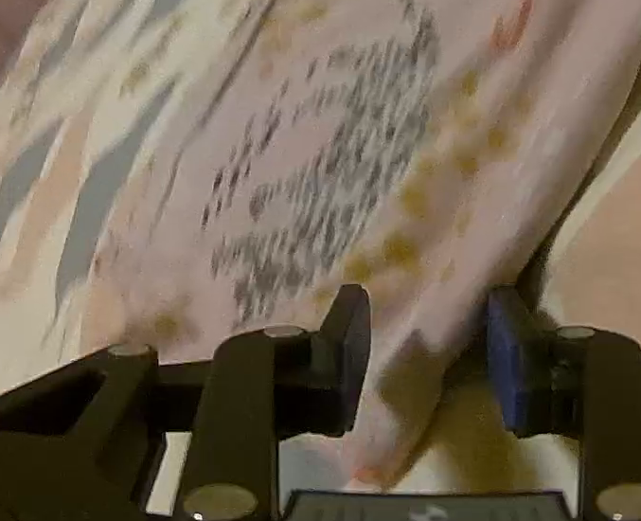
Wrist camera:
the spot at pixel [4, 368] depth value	419 mm
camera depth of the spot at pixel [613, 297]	139 mm
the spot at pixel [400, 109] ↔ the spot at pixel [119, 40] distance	475 mm
